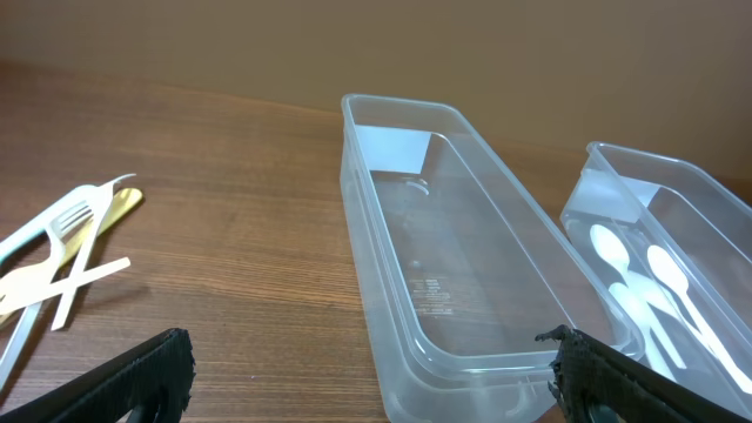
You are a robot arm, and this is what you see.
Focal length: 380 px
(1) Is the separation between the white plastic utensil at (666, 270) and the tool tip below 24 cm?
Solution: no
(2) Hey, is the white spoon at (612, 252) within 21 cm of your fingertips right now?
Solution: no
